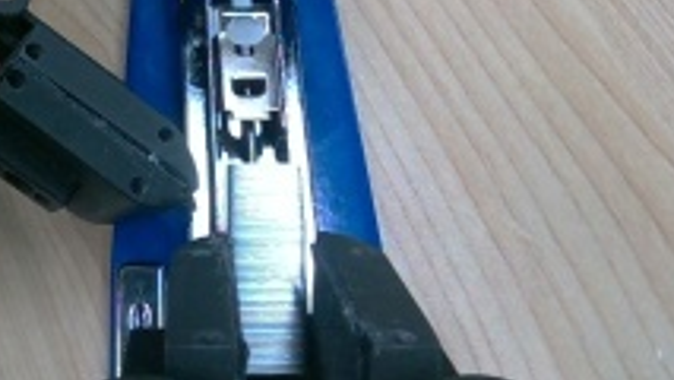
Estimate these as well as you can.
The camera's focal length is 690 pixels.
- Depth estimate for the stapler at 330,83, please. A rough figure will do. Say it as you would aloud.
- Sixteen centimetres.
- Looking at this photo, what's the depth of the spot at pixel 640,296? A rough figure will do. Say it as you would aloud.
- Seventeen centimetres.
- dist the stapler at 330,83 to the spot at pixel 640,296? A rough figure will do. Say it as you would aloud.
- Eight centimetres.
